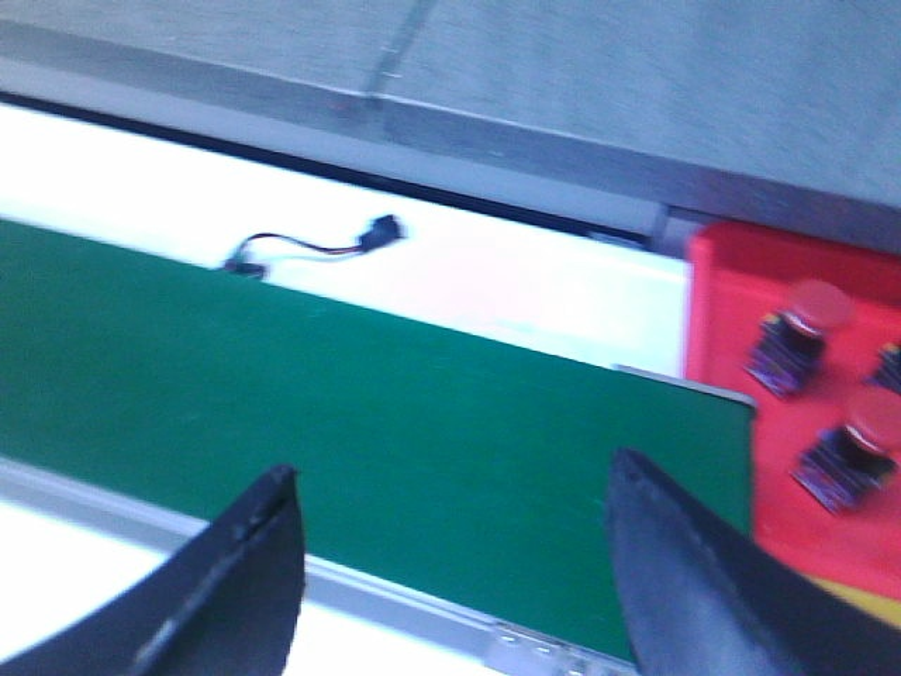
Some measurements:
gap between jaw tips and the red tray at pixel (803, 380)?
40.3 centimeters
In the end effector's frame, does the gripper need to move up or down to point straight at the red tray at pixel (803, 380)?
down
